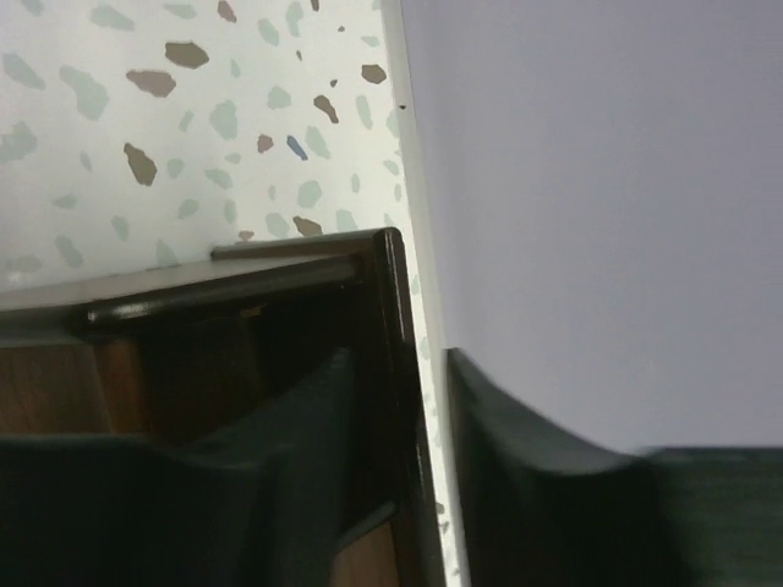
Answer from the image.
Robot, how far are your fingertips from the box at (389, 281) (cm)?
It's 2.6 centimetres.
